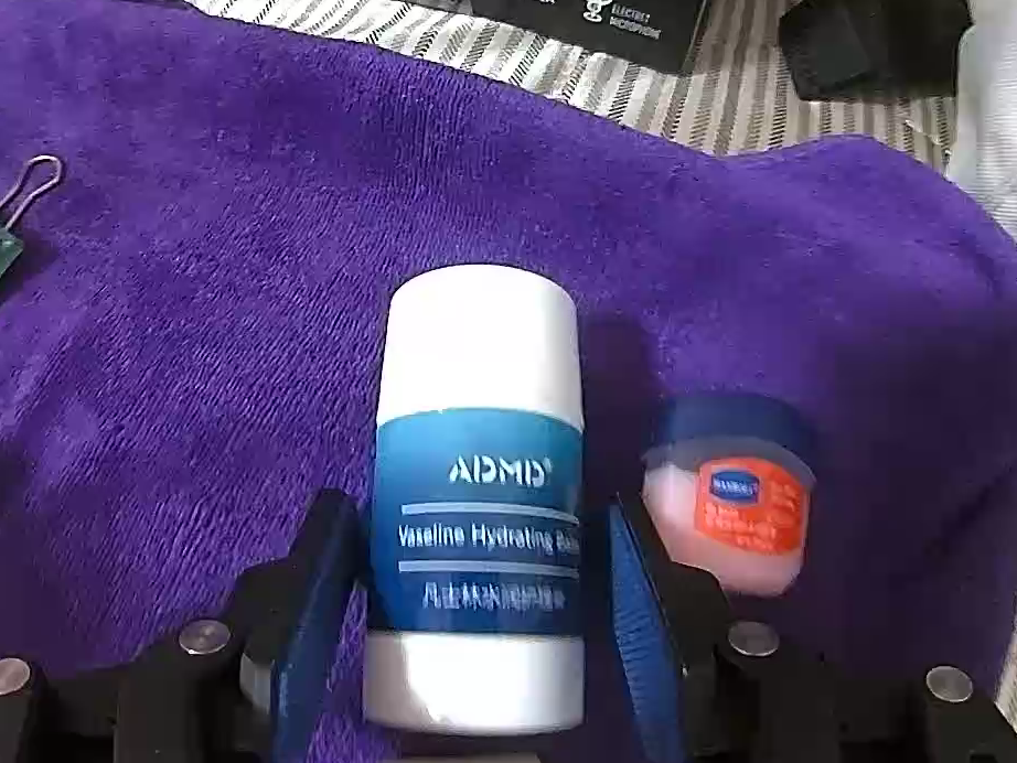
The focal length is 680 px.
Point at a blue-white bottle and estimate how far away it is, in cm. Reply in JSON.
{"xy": [473, 623], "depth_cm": 9.0}
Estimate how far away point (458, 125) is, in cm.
13.9
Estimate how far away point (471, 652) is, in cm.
8.9
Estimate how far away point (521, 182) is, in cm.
14.1
